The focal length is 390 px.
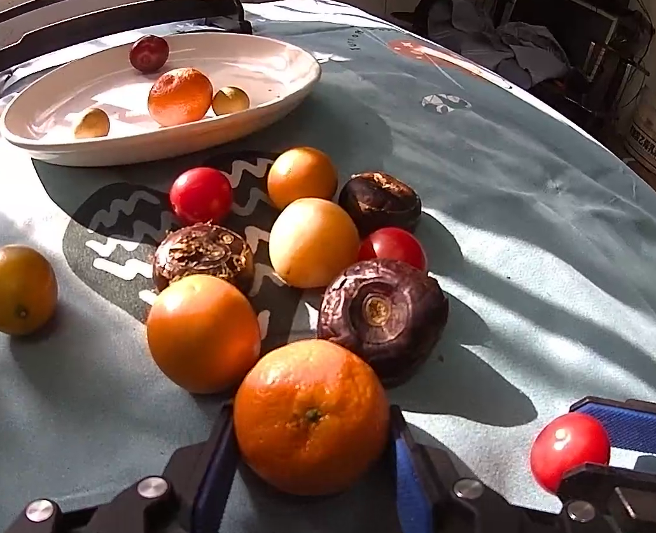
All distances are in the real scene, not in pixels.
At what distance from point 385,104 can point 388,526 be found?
0.316 metres

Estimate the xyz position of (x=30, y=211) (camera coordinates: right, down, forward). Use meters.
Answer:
(-0.174, -0.039, 0.182)

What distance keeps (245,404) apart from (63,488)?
0.076 m

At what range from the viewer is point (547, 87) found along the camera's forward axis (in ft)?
2.803

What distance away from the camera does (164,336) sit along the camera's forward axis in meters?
0.111

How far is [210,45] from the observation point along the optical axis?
34.9 cm

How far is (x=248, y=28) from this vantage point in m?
0.458

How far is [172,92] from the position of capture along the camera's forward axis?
0.221 meters

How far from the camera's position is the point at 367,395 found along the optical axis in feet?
0.329

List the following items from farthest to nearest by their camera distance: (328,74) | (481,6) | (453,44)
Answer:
(481,6) > (453,44) > (328,74)

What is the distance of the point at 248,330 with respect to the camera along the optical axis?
12.1cm

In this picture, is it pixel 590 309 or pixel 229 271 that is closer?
pixel 229 271

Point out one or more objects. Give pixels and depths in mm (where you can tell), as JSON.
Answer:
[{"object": "white plate", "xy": [284, 94]}, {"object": "red tomato", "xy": [569, 452], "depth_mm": 92}]

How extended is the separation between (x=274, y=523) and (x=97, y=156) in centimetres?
19.9

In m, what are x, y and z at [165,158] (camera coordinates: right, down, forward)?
(-0.093, -0.065, 0.208)

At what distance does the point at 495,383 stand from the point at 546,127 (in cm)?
35.4

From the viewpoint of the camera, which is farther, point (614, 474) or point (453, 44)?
point (453, 44)

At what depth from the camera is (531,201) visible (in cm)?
24.9
